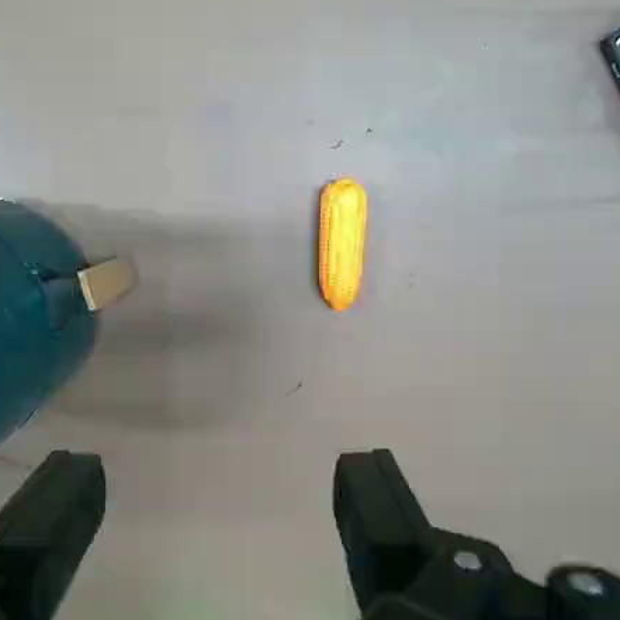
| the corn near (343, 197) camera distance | 53 centimeters |
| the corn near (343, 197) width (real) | 4 centimeters |
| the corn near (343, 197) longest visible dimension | 13 centimeters |
